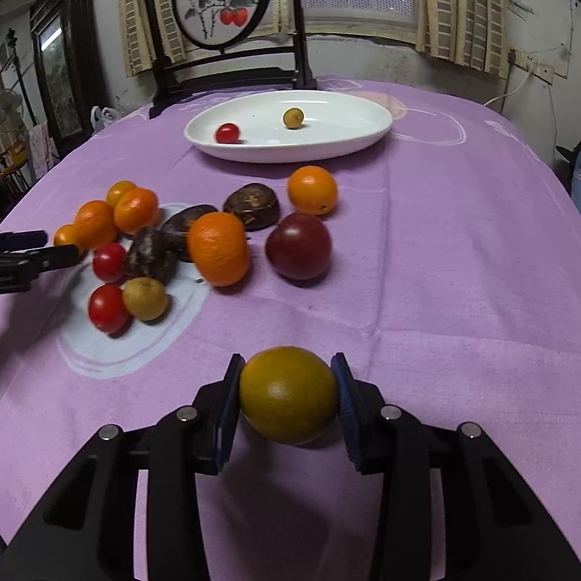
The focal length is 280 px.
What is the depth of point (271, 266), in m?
0.176
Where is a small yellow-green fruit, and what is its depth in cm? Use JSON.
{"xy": [145, 298], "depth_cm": 14.5}
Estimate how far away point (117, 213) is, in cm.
19.5
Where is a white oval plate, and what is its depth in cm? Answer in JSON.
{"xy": [338, 148], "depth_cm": 22.3}
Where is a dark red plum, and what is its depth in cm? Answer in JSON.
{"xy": [299, 245], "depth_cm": 14.6}
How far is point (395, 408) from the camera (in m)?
0.077
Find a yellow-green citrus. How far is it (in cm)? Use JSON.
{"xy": [289, 393], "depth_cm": 9.0}
